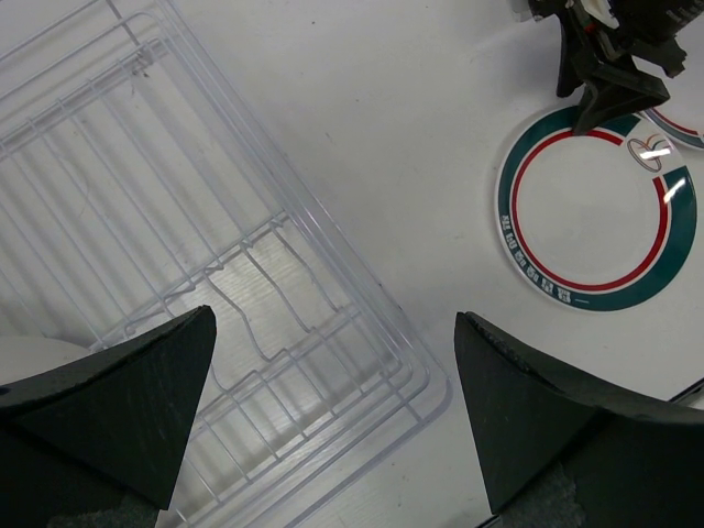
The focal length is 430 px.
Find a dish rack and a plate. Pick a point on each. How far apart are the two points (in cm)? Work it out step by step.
Dish rack: at (152, 204), depth ≈ 38.8 cm
Plate: at (597, 208), depth ≈ 41.8 cm
Gap in the image plane ≈ 42.2 cm
Depth gap = 41.8 − 38.8 = 3.0 cm
Total distance = √(gap in the image plane² + depth gap²) = √(42.2² + 3.0²) = 42.3 cm
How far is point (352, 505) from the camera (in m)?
0.384
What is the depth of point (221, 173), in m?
0.395
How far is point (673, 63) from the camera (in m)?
0.322
